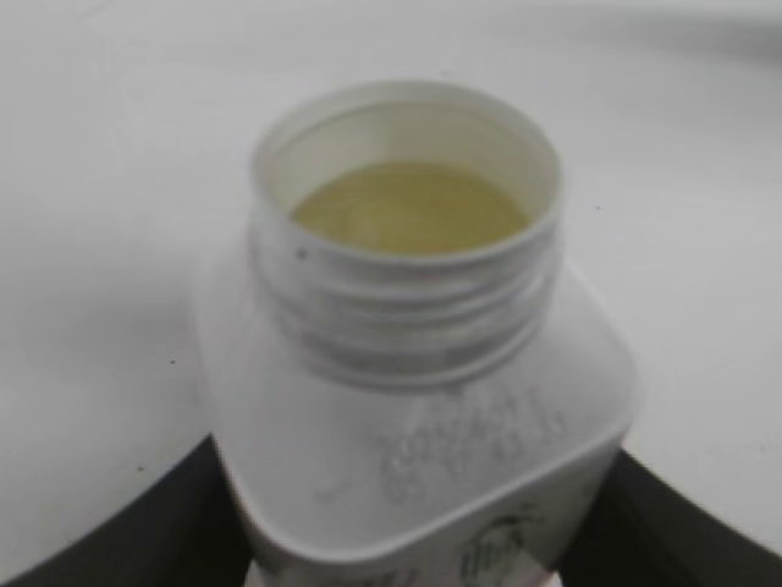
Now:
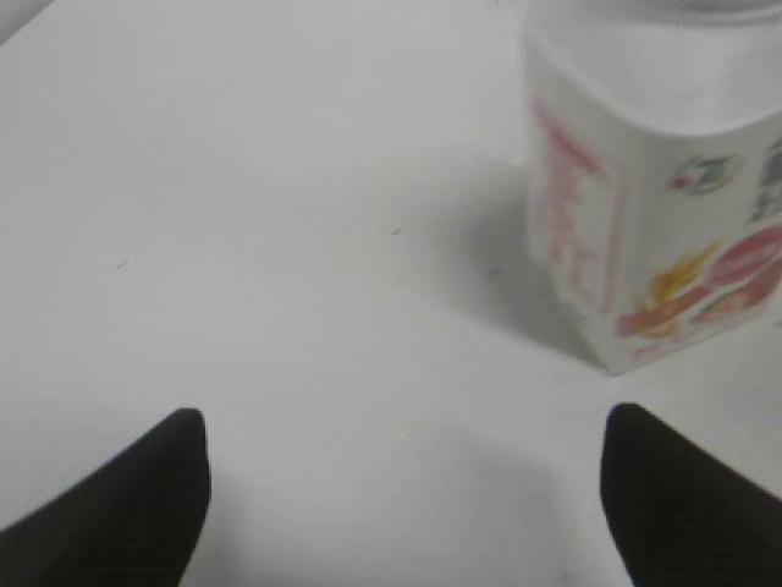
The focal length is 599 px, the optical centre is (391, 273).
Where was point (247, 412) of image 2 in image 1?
out of view
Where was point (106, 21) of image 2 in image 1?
out of view
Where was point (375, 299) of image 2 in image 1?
out of view
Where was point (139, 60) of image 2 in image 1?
out of view
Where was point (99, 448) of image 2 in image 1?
out of view
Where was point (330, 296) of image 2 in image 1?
out of view
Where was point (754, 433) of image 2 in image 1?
out of view
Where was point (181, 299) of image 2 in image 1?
out of view
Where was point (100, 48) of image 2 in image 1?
out of view
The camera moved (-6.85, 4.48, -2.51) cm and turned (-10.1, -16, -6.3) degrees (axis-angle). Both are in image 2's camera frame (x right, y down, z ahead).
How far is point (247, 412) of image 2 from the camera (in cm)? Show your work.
In image 1: out of view, so can't triangulate
Depth by eye ≈ 17.9 cm
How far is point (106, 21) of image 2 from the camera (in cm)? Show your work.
In image 1: out of view, so can't triangulate
Depth by eye ≈ 31.0 cm
